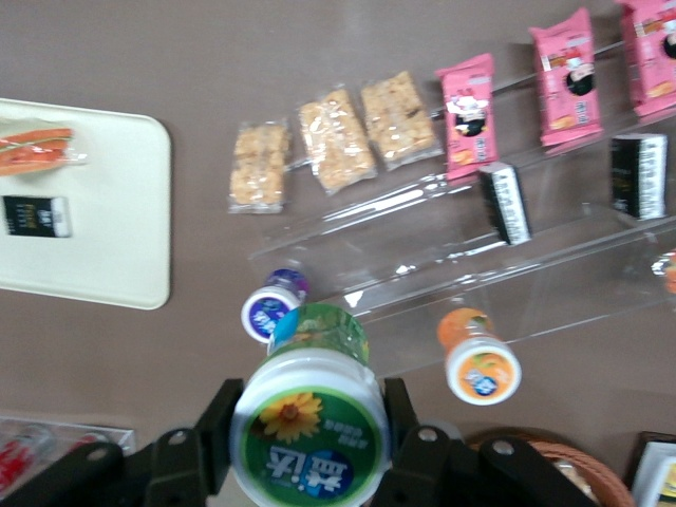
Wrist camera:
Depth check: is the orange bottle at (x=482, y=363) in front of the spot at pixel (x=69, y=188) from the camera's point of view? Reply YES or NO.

YES.

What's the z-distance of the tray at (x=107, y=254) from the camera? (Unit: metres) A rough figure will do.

About 0.57 metres.

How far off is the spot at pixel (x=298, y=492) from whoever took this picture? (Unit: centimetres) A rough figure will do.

About 13 centimetres.

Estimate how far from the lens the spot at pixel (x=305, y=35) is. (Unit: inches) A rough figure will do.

About 19 inches.

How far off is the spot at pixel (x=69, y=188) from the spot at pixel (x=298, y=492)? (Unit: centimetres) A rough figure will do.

About 58 centimetres.

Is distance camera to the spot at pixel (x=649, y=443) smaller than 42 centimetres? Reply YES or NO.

NO.

